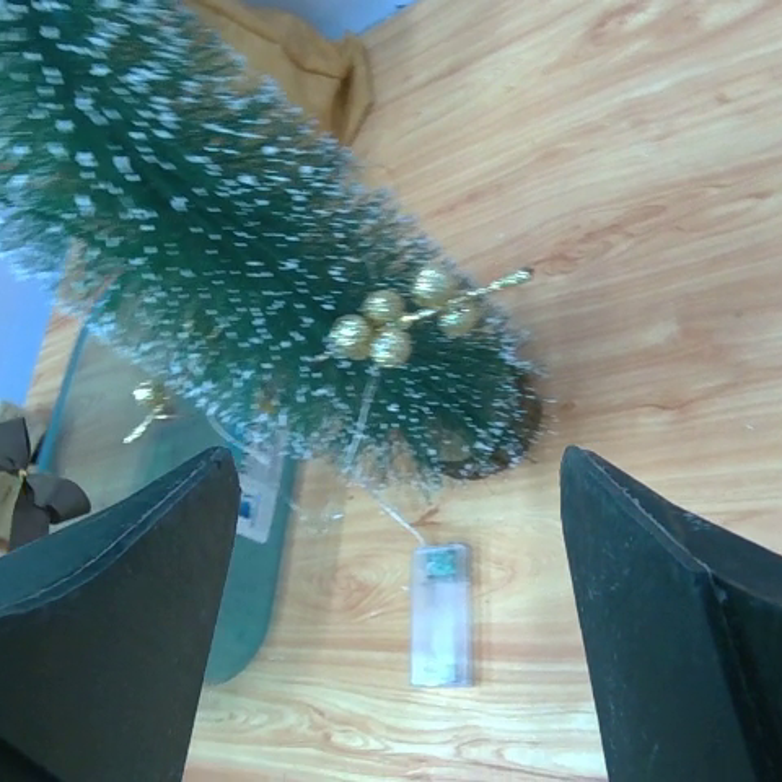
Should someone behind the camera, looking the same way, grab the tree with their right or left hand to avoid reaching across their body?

left

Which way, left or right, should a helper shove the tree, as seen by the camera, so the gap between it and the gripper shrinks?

right

